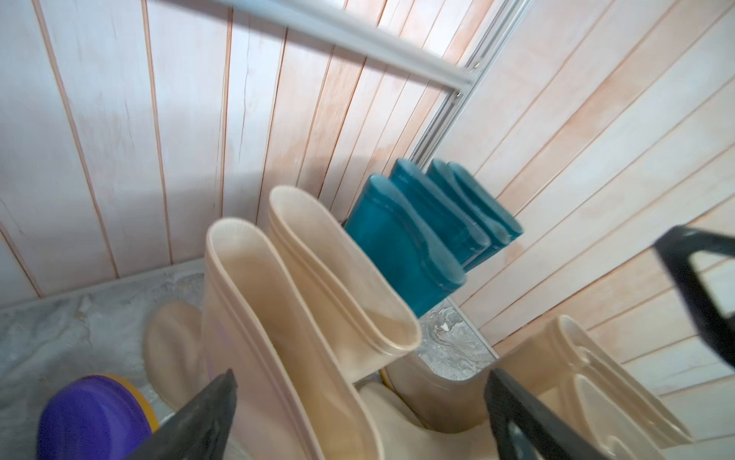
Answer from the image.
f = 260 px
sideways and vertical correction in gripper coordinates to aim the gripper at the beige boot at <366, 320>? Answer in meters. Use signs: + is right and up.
(0.003, -0.043)
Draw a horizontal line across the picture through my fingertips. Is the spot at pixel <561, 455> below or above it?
below
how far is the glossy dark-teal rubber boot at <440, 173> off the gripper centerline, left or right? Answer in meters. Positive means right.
0.123
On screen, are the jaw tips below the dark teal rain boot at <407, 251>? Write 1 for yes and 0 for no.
1
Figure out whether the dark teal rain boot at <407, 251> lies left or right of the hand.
right
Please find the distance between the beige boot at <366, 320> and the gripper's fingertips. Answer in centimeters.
8.6
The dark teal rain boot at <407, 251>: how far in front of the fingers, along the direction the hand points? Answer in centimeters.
18.3
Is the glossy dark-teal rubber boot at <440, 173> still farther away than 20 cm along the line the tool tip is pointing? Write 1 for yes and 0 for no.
1
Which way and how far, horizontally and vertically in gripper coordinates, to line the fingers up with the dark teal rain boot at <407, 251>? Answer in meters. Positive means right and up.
(0.051, -0.056)
